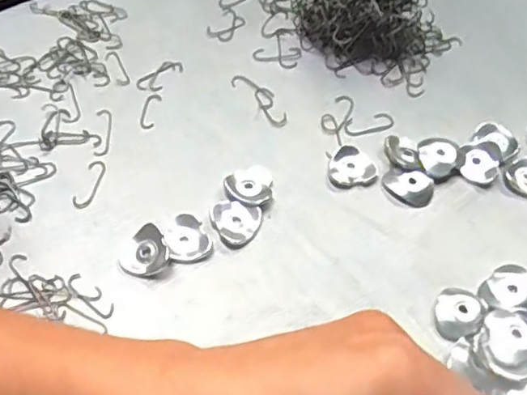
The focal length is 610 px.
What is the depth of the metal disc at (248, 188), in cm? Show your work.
Edge pixels: (223, 186), (272, 186)
True size ≈ 3.6 cm
Size in the image = 272 - 223 = 49 px
Distance = focal length * true size / size in the image = 610 * 3.6 / 49 = 44.8 cm
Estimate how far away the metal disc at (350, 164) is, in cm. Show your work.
Edge pixels: (327, 171), (378, 172)
True size ≈ 3.9 cm
Size in the image = sqrt((378 - 327)^2 + (172 - 171)^2) = 51 px
Distance = focal length * true size / size in the image = 610 * 3.9 / 51 = 46.6 cm
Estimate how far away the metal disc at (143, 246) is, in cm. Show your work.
Edge pixels: (147, 222), (147, 277)
True size ≈ 3.7 cm
Size in the image = 277 - 222 = 55 px
Distance = focal length * true size / size in the image = 610 * 3.7 / 55 = 41.0 cm
